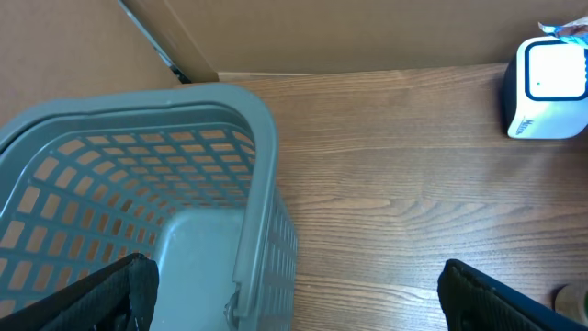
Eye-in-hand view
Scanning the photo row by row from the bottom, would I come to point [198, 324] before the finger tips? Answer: Yes.
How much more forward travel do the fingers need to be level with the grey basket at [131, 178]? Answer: Approx. 27.6 centimetres.
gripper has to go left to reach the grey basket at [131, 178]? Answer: Yes.
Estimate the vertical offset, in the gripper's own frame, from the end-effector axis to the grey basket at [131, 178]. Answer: 11.7 centimetres down.
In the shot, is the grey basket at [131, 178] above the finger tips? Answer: Yes.
